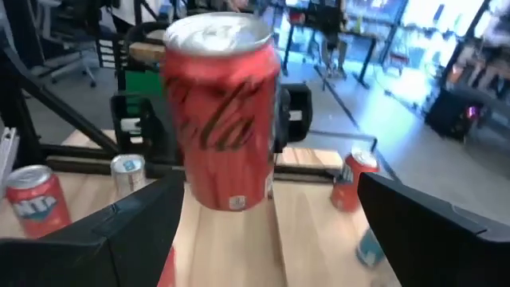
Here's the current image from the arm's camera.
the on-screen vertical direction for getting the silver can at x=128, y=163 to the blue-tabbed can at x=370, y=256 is down
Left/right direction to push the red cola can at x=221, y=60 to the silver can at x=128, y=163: left.
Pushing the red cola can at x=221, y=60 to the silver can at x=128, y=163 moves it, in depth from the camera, farther
